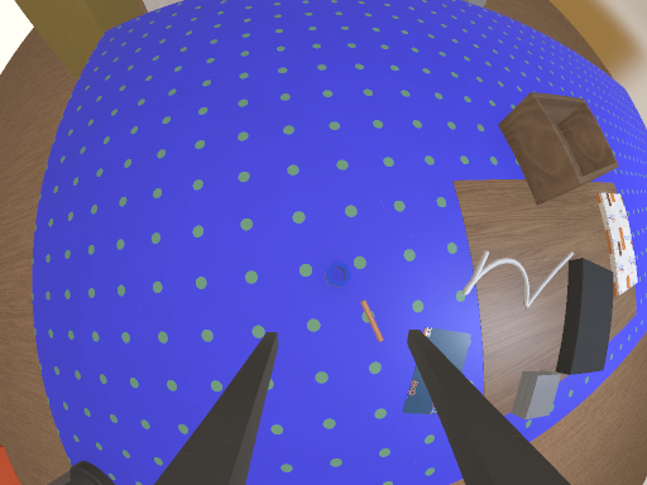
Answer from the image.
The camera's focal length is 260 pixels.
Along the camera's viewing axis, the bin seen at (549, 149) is 0.21m out.
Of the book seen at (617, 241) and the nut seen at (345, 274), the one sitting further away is the book.
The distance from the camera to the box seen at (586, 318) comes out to 0.21m.
